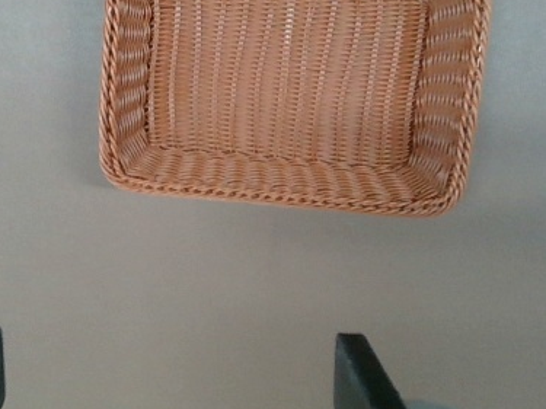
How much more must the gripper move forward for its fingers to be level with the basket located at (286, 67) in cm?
About 41.7 cm.

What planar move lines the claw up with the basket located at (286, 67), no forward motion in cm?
9.1 cm right, 11.0 cm up.

